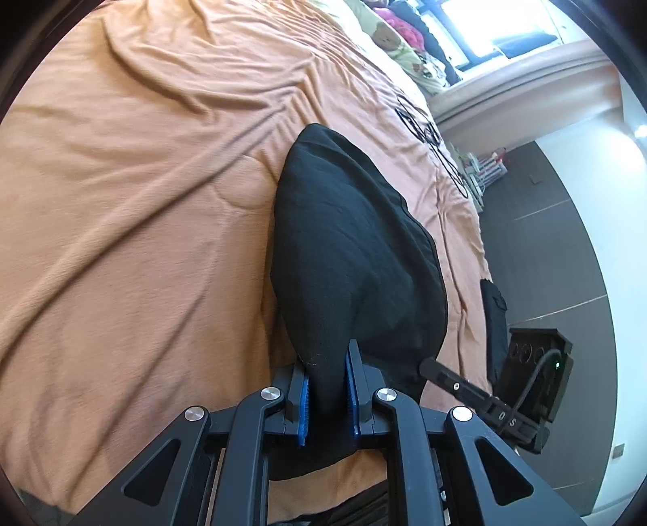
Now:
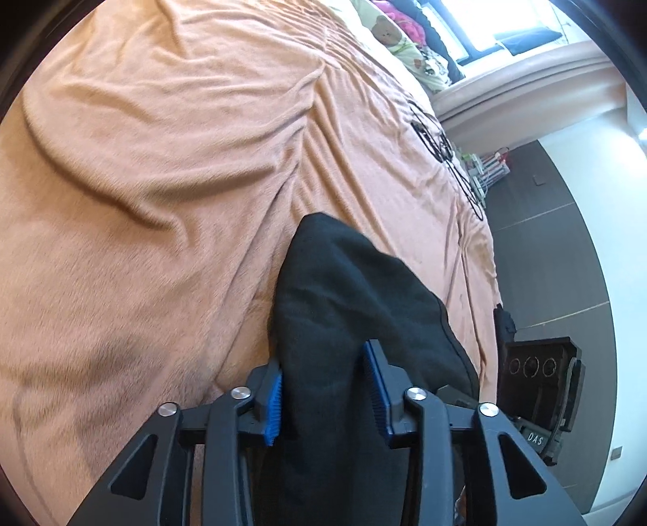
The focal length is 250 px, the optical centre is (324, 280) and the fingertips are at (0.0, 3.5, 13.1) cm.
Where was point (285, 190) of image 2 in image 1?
[273, 116]
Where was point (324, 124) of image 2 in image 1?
[309, 93]
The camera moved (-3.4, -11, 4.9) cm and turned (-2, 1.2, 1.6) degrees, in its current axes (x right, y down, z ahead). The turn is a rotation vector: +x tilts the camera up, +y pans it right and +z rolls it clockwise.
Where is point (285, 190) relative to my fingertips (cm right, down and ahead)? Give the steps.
Match in image 1: (273, 116)
Lens distortion: too large to triangulate
Depth ≈ 14.9 cm
Right of the camera ≈ -2.4 cm
Down from the camera ≈ -5.7 cm
From the fingertips = (right, down, depth) - fingertips = (-2.4, -5.7, 14.9) - (0.0, 3.5, 13.1) = (-2.4, -9.2, 1.8) cm
Between the fingers? no
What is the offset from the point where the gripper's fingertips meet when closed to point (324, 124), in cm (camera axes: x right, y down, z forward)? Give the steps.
Match in image 1: (309, 93)
Lens distortion: too large to triangulate
Depth ≈ 20.5 cm
Right of the camera ≈ 0.0 cm
Down from the camera ≈ -14.9 cm
From the fingertips = (right, down, depth) - fingertips = (0.0, -14.9, 20.5) - (0.0, 3.5, 13.1) = (0.0, -18.4, 7.4) cm
Between the fingers? no
